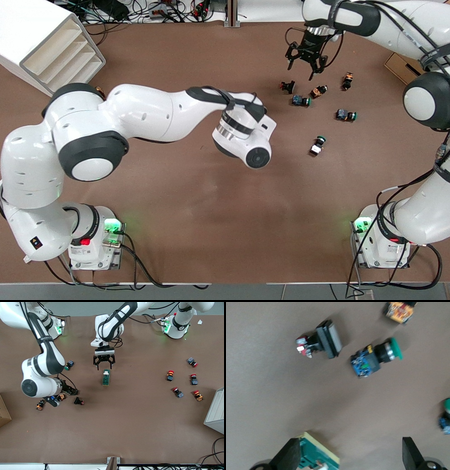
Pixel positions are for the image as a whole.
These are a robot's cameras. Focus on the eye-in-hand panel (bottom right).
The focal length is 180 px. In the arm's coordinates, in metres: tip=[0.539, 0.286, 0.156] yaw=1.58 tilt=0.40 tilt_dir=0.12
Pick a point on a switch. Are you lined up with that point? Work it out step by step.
Switch: pixel (318, 461)
Going straight down, the gripper lands at: (350, 366)
Error right in the picture ~ -0.078 m
Error up in the picture ~ -0.199 m
Picture right, in the arm's axes = (cos(yaw), sin(yaw)) = (cos(1.58), sin(1.58)) = (-0.009, 1.000)
Picture up, in the arm's axes = (-sin(yaw), cos(yaw)) = (-1.000, -0.009)
Move = error right * picture right + error up * picture up = -0.078 * (-0.009, 1.000) + (-0.199) * (-1.000, -0.009) = (0.200, -0.076) m
Target = tip + move = (0.539, 0.286) + (0.200, -0.076) = (0.739, 0.210) m
Length of the move = sqrt(0.200**2 + (-0.076)**2) = 0.214 m
Lined up (within 0.02 m)? 0.214 >= 0.02, so no
